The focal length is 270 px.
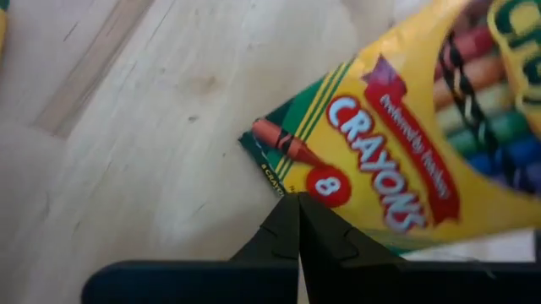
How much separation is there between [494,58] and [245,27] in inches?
4.01

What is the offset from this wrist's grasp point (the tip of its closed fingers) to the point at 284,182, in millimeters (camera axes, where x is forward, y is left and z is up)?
(2, 5, 8)

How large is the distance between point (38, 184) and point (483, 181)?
0.137 metres

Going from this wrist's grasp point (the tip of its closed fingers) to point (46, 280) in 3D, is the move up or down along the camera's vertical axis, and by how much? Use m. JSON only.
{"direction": "down", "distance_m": 0.017}

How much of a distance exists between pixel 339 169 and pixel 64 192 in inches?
3.62

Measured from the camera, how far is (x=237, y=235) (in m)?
0.108

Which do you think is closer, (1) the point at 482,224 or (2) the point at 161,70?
(1) the point at 482,224

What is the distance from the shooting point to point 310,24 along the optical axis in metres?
0.157

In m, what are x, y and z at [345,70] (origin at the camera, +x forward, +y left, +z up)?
(0.097, -0.026, 0.030)

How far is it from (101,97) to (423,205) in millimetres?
119

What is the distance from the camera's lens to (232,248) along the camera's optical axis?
0.106 m

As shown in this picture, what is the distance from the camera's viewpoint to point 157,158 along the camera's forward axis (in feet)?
0.331

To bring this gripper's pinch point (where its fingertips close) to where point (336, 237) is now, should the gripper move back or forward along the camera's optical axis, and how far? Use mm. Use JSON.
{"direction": "back", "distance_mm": 41}

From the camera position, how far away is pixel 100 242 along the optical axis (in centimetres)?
8.7

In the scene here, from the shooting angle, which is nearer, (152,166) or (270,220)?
(270,220)

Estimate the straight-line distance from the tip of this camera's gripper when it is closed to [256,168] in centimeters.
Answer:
2.4

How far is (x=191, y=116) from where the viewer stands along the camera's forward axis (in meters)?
0.111

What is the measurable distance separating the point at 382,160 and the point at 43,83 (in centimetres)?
11.7

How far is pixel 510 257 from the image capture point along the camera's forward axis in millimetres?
201

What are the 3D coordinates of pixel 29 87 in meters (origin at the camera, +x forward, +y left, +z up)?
(0.087, 0.078, 0.022)

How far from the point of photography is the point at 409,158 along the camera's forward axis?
3.63 inches

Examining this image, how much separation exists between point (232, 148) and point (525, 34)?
100 millimetres

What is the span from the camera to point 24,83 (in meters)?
0.087

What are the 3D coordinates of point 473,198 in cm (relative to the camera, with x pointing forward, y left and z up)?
(8.7, -6.4, -1.4)

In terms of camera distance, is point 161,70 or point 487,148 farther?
point 161,70
